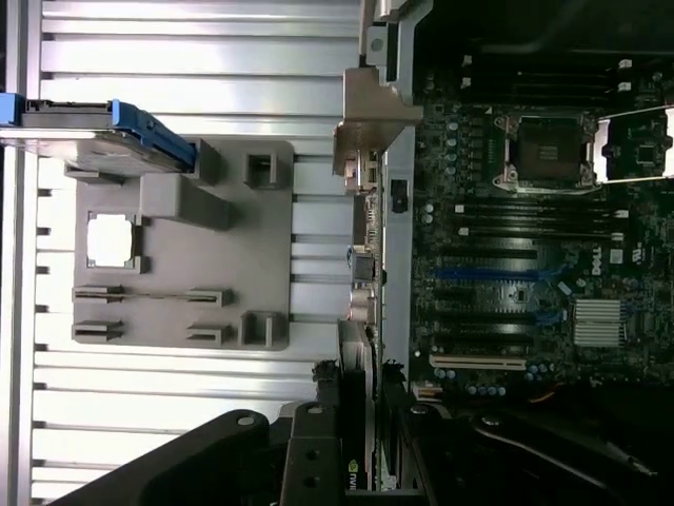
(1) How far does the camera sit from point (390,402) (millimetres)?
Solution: I'd estimate 121 mm.
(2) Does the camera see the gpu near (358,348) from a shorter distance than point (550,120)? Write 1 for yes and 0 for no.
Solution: 1
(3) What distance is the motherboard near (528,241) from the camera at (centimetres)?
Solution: The depth is 38.3 cm.
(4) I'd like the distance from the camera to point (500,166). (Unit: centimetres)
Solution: Looks like 38.3 cm.
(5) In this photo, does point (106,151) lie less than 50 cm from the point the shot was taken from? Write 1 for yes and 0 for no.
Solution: 1
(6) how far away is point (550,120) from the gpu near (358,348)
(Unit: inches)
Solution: Roughly 13.5 in in a straight line.
